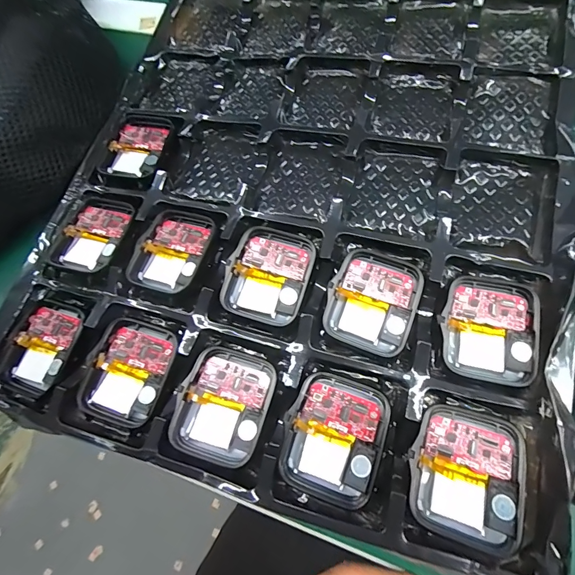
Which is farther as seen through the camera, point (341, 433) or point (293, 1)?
point (293, 1)

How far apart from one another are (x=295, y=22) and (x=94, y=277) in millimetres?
203

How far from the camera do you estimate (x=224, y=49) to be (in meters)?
0.23

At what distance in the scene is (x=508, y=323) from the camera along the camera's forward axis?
15.0cm

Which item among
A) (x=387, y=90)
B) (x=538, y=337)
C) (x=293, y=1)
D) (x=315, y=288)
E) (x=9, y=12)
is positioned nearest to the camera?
(x=538, y=337)

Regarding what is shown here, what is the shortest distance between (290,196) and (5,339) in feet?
0.51

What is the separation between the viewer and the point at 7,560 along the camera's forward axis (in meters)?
0.88

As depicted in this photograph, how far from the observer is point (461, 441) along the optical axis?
0.14m

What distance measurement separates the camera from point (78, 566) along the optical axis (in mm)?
857

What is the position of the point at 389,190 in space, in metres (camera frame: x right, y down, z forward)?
(0.052, -0.049, 0.177)

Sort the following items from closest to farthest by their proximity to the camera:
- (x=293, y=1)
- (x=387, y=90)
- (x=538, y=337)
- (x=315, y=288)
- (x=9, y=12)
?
(x=538, y=337), (x=315, y=288), (x=387, y=90), (x=293, y=1), (x=9, y=12)

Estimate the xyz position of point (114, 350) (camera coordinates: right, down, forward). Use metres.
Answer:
(-0.078, 0.028, 0.181)

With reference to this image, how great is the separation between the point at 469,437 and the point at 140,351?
14.4 centimetres

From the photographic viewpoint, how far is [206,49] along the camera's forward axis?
0.24 metres

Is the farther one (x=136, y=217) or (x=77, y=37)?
(x=77, y=37)

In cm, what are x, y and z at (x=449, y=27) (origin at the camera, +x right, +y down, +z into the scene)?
(9.7, -15.6, 19.9)

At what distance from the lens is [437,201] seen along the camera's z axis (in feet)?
0.56

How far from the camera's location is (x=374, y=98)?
0.20 m

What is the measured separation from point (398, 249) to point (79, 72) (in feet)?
0.88

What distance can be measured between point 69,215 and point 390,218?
0.564ft

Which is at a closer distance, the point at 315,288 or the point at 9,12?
the point at 315,288

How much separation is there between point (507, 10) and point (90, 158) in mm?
263

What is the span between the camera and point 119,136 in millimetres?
219
